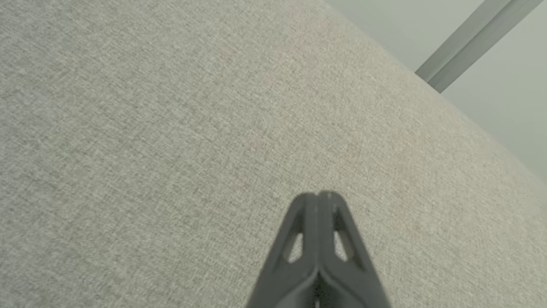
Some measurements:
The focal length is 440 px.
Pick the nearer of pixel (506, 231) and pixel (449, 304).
pixel (449, 304)
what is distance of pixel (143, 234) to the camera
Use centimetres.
17
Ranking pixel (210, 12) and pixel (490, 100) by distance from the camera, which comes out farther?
pixel (490, 100)
